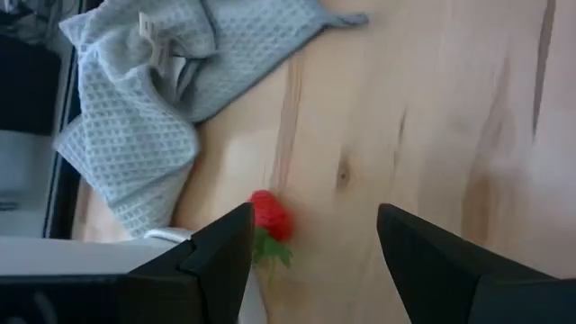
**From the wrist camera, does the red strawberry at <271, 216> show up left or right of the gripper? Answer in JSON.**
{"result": "left"}

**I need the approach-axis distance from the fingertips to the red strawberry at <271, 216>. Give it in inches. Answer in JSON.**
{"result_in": 2.6}

